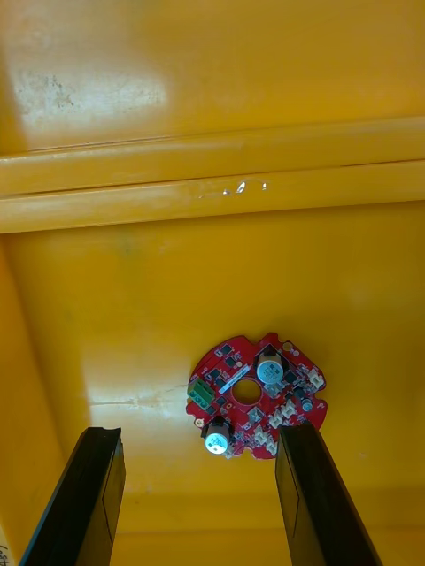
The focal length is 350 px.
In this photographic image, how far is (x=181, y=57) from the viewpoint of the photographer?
7.09 inches

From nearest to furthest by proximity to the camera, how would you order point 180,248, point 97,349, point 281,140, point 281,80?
point 281,140 < point 281,80 < point 180,248 < point 97,349

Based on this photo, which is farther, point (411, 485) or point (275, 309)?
point (411, 485)

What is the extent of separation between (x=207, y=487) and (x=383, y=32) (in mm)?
318

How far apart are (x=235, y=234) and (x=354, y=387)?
13.5 cm

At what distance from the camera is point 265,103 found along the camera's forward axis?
7.30 inches

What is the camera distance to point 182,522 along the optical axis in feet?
0.932

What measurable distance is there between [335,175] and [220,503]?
266 millimetres

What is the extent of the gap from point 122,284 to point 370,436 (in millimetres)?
207

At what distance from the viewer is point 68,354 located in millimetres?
239

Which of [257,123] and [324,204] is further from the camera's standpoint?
[257,123]

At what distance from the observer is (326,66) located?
0.178m

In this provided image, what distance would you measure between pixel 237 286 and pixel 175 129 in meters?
0.098

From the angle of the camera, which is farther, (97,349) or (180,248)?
(97,349)

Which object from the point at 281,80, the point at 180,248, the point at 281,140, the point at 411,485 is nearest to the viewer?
the point at 281,140

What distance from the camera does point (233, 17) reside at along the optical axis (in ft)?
0.569

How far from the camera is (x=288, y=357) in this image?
223 mm

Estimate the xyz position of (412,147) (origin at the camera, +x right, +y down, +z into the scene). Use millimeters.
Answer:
(78, -48, 129)

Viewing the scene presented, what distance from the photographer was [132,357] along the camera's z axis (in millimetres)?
237

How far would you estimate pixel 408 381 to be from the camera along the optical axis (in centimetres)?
23.3

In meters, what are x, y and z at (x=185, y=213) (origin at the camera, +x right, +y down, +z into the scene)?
(-0.007, -0.025, 0.141)

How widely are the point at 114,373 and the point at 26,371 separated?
5.8 centimetres

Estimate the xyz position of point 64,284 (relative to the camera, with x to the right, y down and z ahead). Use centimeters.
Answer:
(-9.0, 0.6, 22.3)
